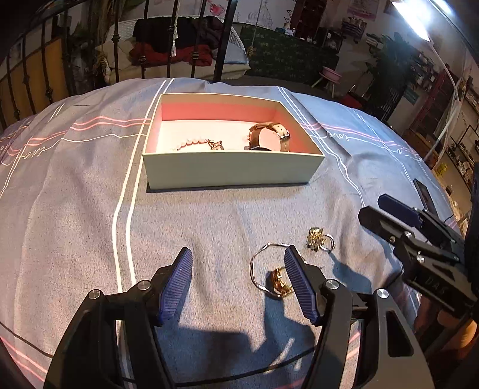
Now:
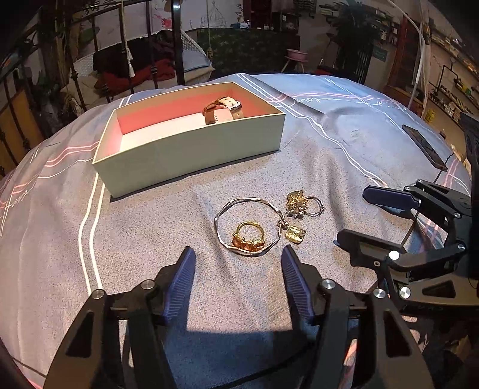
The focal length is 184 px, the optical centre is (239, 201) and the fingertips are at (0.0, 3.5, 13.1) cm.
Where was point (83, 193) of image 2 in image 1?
[117, 174]
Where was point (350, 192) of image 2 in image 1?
[357, 238]
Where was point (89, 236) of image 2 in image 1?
[125, 225]
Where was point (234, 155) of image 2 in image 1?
[271, 180]
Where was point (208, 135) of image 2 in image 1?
[256, 160]
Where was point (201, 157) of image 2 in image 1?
[244, 176]
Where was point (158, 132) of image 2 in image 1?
[199, 130]
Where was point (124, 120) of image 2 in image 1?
[166, 107]
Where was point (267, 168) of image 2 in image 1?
[296, 200]
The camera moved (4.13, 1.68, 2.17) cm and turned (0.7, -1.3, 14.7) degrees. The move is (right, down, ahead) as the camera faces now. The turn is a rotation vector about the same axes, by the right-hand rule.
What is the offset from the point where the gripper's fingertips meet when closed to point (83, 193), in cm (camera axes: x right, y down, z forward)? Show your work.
Match in image 1: (117, 174)
Lens distortion: too large to triangulate
Estimated depth ≈ 15.6 cm
Right of the camera ≈ -18.0 cm
Down from the camera ≈ -0.9 cm
Offset = (right, down, depth) - fingertips = (-18.0, -0.9, 15.6) - (0.0, 3.5, 13.1) = (-18.0, -4.4, 2.5) cm
Between the fingers? no
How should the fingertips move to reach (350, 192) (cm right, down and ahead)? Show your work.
Match in image 1: (357, 238)
Lens distortion: too large to triangulate
Estimated depth ≈ 15.6 cm
Right of the camera ≈ 10.8 cm
Down from the camera ≈ -0.9 cm
Offset = (right, down, depth) - fingertips = (10.8, -0.9, 15.6) - (0.0, 3.5, 13.1) = (10.8, -4.4, 2.5) cm
Between the fingers? no
